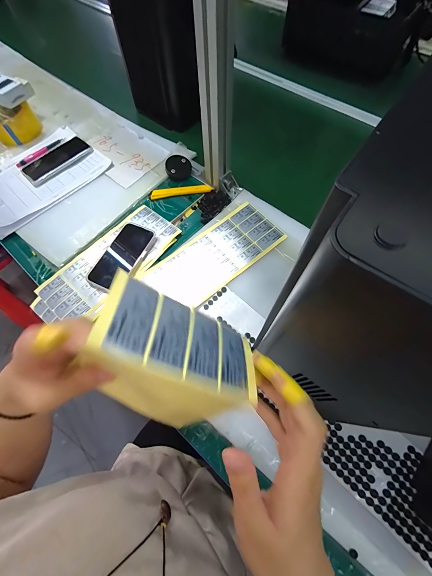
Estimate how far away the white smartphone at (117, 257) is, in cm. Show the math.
Opposite edges: (148, 229), (101, 291)
Actual size across the view ≈ 15.2 cm
Apparent size = √((148 - 101)² + (291 - 229)²) = 78 px
Focal length ≈ 260 px
Distance = focal length · actual size / apparent size = 260 · 15.2 / 78 = 50.7 cm
